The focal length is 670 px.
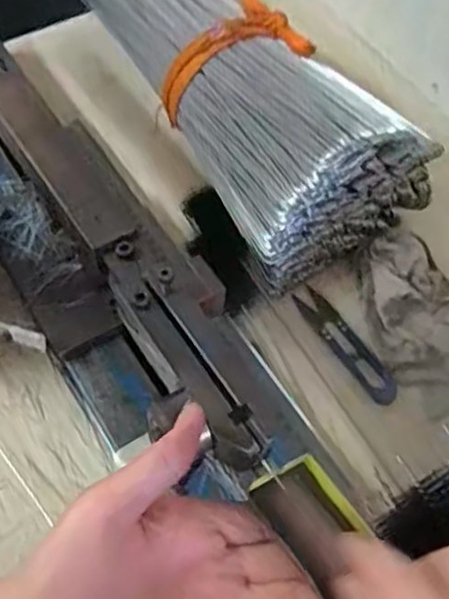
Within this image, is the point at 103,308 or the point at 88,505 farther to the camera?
the point at 103,308

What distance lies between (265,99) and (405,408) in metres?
0.262

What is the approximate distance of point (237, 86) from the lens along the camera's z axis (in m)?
0.547

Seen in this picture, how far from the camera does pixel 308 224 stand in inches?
19.76

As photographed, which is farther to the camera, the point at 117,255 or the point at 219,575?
the point at 117,255

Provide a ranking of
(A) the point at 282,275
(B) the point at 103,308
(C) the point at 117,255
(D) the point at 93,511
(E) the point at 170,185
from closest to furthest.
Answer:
(D) the point at 93,511 → (C) the point at 117,255 → (B) the point at 103,308 → (A) the point at 282,275 → (E) the point at 170,185

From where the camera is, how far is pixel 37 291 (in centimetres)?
49.3

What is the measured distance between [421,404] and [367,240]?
14.5 centimetres

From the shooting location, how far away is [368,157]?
0.475m

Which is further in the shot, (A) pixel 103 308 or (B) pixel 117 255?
(A) pixel 103 308

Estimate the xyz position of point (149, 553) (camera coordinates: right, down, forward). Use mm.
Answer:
(-33, 110, 286)

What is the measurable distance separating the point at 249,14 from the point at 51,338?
33.4cm

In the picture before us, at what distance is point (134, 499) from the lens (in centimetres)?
28.0

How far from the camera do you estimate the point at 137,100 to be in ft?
2.210

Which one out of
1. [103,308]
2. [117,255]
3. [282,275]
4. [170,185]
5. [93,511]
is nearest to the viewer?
[93,511]

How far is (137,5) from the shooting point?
627 mm

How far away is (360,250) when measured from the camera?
562 millimetres

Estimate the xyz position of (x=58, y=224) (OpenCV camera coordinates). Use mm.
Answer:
(-128, -57, 523)

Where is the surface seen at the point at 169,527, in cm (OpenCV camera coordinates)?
(-2.4, 10.1, 29.2)

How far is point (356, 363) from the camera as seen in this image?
518 mm

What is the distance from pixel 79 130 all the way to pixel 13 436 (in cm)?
30.7

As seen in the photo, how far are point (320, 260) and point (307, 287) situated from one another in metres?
0.025

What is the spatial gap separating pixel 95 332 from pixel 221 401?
0.589 feet
